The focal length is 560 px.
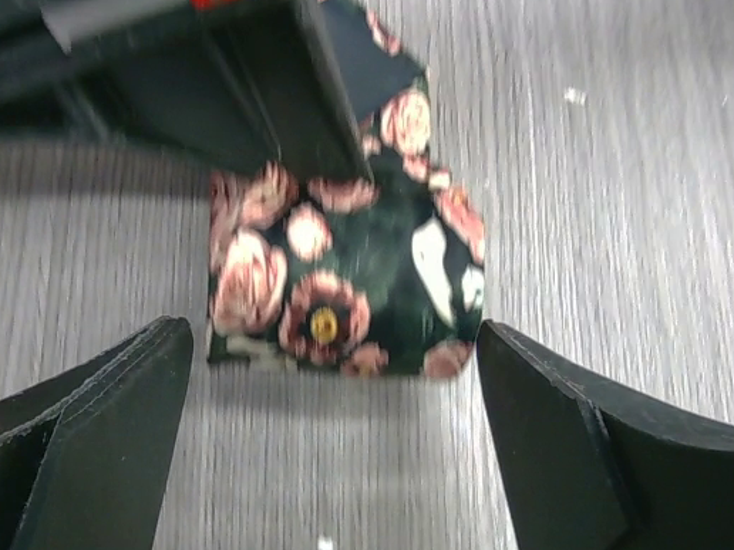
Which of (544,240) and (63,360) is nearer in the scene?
(63,360)

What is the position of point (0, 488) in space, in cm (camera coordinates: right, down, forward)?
(-4.4, 2.5, 6.5)

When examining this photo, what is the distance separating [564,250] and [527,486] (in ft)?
0.367

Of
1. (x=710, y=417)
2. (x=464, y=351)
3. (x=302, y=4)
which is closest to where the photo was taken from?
(x=302, y=4)

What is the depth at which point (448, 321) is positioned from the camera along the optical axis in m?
0.143

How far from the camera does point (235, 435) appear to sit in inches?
6.86

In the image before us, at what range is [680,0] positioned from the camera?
9.37 inches

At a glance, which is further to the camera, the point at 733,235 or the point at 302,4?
the point at 733,235

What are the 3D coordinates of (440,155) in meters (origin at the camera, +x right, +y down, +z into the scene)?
(0.027, -0.044, 0.206)

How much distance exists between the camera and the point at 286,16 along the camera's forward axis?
0.119 m

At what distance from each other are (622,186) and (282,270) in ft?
0.472

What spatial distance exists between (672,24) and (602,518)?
0.227 m

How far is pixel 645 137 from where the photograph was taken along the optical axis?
0.724 ft

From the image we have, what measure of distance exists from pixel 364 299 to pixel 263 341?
2.8 centimetres

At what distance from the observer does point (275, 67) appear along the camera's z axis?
133 millimetres

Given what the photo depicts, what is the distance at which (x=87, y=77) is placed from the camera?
5.06 inches

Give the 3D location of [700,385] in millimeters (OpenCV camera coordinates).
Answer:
(119, 39, 202)

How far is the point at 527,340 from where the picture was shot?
0.127 meters

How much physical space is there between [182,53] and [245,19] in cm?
1.9

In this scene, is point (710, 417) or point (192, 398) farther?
point (710, 417)

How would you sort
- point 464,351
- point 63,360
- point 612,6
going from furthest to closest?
point 612,6
point 63,360
point 464,351

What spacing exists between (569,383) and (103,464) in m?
0.082

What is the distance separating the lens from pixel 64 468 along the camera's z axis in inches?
3.15
